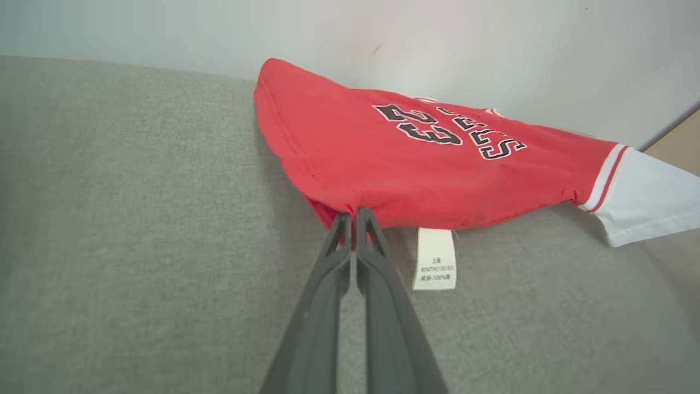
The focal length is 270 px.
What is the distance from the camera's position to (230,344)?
0.374 feet

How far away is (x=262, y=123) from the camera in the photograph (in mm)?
193

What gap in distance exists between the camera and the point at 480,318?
0.507 ft

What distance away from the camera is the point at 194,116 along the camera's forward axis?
0.20 meters

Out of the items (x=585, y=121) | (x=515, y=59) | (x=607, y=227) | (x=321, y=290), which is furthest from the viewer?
(x=585, y=121)

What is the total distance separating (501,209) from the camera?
20.7cm

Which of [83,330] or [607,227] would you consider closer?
[83,330]

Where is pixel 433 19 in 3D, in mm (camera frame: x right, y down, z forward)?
(146, -281, 435)

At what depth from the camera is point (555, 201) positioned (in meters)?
0.24

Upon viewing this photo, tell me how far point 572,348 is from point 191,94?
334 mm

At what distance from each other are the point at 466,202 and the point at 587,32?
0.66 metres

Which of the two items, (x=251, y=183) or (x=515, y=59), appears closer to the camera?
(x=251, y=183)

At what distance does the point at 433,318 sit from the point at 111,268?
0.533 ft

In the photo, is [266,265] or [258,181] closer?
[266,265]

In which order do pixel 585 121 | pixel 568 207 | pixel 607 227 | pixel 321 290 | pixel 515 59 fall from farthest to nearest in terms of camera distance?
1. pixel 585 121
2. pixel 515 59
3. pixel 568 207
4. pixel 607 227
5. pixel 321 290

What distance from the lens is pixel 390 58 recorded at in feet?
1.53

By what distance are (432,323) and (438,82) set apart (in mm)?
503

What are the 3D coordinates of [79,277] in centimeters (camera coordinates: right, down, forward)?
(-11.8, 4.0, 11.2)

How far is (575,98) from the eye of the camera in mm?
678

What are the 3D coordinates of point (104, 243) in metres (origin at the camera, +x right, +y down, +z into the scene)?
(-0.116, 0.027, 0.124)

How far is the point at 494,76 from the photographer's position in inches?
21.95

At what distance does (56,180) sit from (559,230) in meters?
0.36

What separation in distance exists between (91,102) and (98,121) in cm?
2.7
